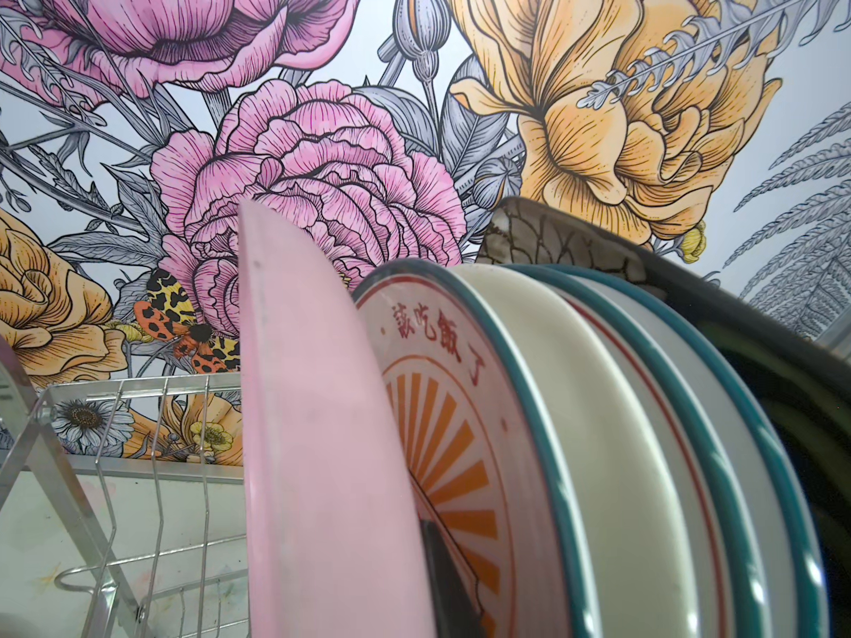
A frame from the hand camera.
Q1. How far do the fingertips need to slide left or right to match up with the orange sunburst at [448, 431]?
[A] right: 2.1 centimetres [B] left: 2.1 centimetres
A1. A

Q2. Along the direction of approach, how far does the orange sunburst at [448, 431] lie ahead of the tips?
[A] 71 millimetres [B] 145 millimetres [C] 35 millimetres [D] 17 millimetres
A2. C

